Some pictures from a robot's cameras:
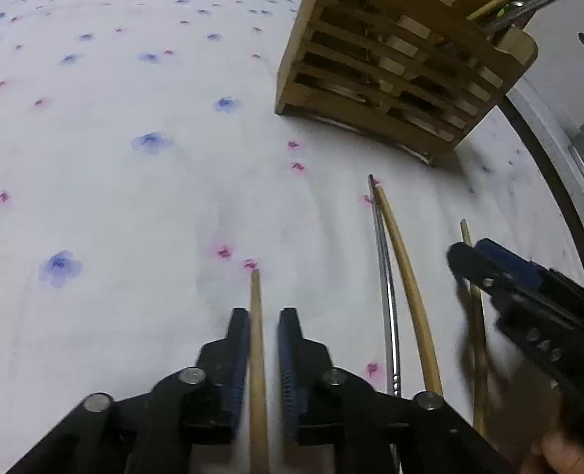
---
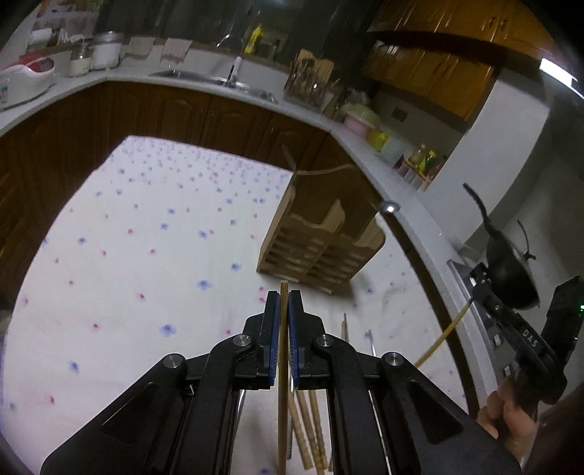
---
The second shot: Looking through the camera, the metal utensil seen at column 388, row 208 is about 31.0 cm away.
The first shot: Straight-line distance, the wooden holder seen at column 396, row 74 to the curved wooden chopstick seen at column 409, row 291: 12.9 cm.
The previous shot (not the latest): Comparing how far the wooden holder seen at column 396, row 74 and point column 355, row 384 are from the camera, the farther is the wooden holder seen at column 396, row 74.
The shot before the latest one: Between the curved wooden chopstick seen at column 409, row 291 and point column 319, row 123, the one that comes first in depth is the curved wooden chopstick seen at column 409, row 291.
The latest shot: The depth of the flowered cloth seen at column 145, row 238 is 28.7 cm.
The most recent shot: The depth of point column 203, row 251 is 31.9 cm.
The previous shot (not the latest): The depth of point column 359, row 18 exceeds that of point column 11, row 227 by 3.5 cm.
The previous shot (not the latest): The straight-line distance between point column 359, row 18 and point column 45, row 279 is 19.8 cm.
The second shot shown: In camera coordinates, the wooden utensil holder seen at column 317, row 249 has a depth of 29.9 cm.
